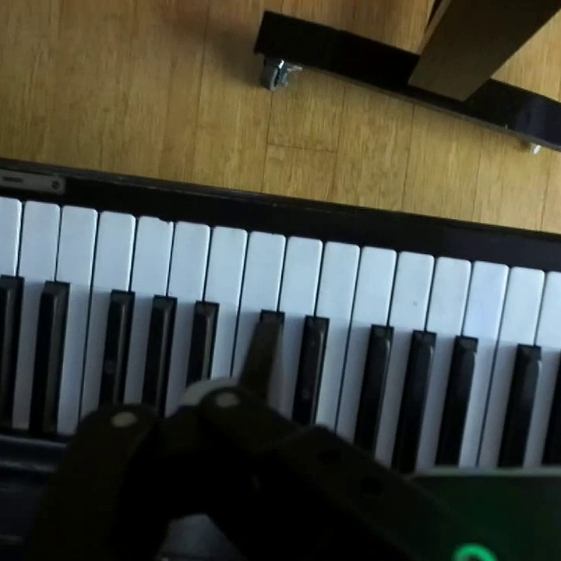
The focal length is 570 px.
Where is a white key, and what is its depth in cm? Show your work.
Location: (43, 213)
Endpoints: (21, 428), (43, 204)
Apparent span = sqrt((43 - 21)^2 + (428 - 204)^2) = 225 px
Physical span ≈ 14.4 cm
Depth = focal length * physical span / apparent span = 570 * 14.4 / 225 = 36.5 cm
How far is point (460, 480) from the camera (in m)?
0.096
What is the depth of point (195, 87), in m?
1.069
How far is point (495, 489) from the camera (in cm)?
9.3
